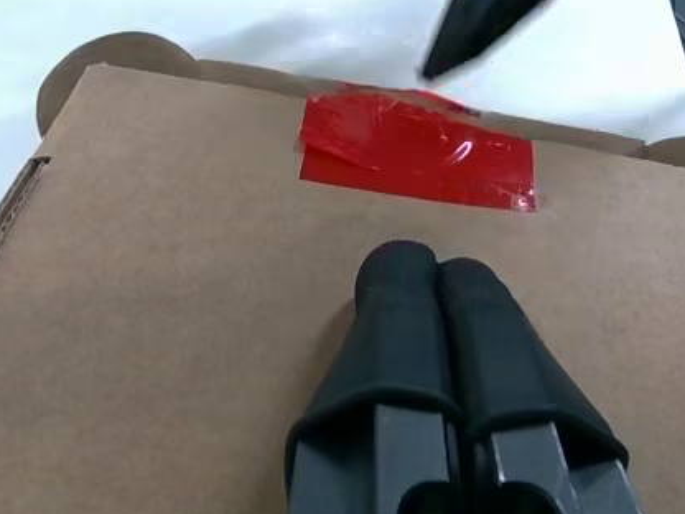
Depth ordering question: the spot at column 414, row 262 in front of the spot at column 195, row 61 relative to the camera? Yes
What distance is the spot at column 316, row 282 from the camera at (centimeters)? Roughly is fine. 11
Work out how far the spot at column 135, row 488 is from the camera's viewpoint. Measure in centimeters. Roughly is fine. 9
